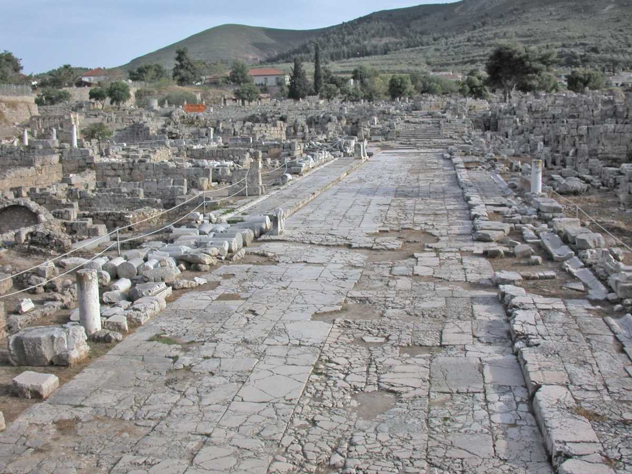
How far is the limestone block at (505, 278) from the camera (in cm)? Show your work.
Opposite edges: (492, 278), (522, 277)
True size ≈ 36.1 cm
Apparent size = √((522 - 492)² + (278 - 277)²) = 30 px
Focal length ≈ 660 px
Distance from the camera = focal length × true size / apparent size = 660 × 36.1 / 30 = 794.2 cm
